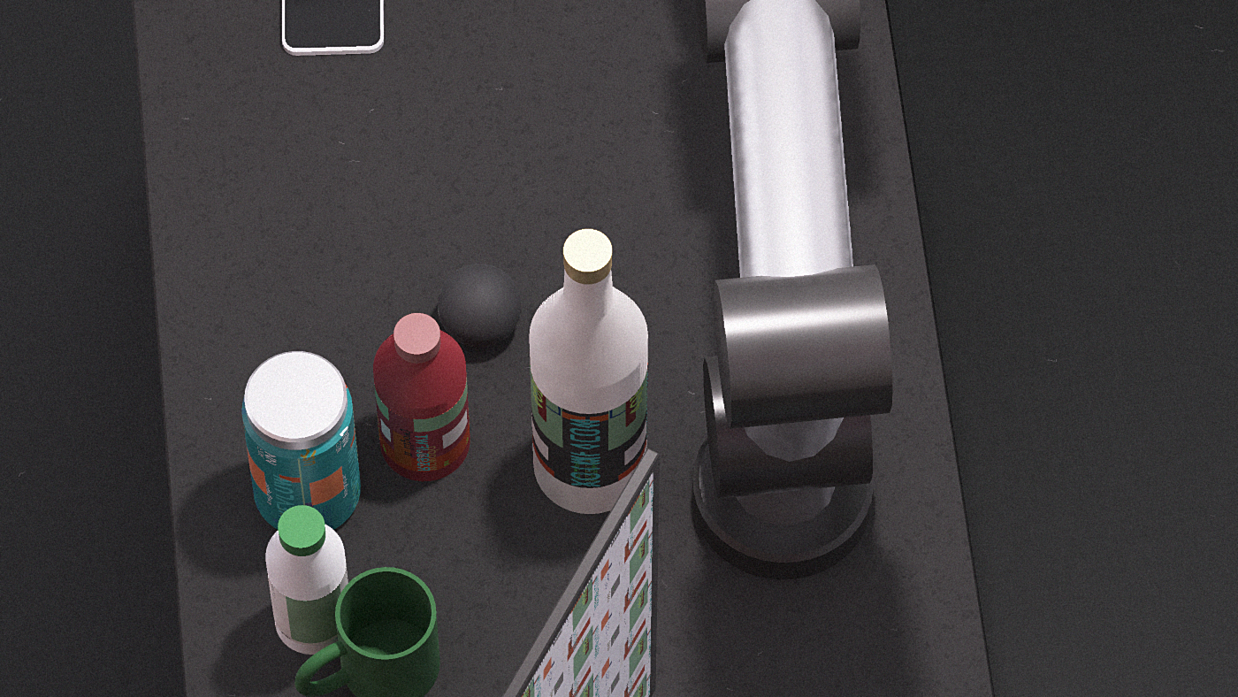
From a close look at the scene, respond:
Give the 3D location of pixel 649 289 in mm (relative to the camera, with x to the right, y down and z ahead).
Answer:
(21, -40, 3491)

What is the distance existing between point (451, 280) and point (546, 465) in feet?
0.503

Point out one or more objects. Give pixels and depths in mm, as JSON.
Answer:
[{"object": "bottle", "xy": [588, 382], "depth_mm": 3245}]

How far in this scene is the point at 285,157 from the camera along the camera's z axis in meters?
3.538

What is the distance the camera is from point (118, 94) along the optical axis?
4316 mm

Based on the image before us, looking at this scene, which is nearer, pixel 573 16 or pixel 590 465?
pixel 590 465

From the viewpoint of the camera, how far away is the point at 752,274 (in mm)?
3154

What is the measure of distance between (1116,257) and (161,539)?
32.50 inches

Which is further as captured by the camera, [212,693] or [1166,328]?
[1166,328]

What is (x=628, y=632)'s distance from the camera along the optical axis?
3057 millimetres

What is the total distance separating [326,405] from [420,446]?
108mm

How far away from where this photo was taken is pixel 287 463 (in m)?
3.301

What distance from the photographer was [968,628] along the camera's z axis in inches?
132.87

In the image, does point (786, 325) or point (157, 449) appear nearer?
point (786, 325)

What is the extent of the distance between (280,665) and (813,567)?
0.358 m

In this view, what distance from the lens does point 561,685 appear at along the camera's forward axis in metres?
2.942

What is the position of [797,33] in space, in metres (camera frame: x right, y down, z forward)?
(0.113, -0.201, 3.249)

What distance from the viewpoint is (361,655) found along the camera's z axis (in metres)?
3.282
